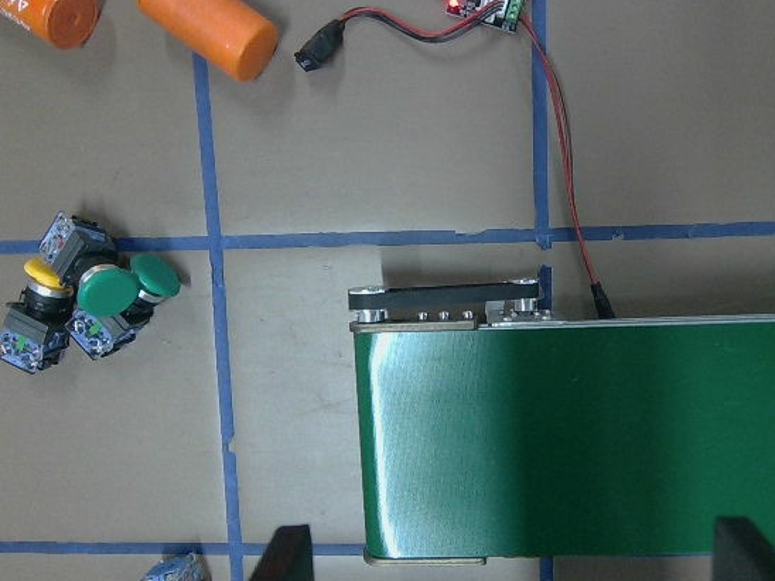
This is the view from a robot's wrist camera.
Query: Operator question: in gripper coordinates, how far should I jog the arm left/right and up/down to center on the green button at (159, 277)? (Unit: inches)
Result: 8.8in to the left; 1.6in up
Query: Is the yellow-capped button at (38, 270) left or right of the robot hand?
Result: Left
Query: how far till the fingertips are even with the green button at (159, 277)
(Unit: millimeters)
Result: 310mm
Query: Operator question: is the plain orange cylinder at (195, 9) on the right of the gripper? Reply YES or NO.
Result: NO
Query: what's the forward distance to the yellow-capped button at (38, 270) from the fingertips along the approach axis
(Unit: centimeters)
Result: 30.2cm
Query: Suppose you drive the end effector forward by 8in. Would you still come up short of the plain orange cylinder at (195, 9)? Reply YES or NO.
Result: YES
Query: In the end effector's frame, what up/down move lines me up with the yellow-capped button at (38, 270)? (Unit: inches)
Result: 1.8in up
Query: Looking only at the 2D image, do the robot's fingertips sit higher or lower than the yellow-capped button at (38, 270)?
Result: Lower
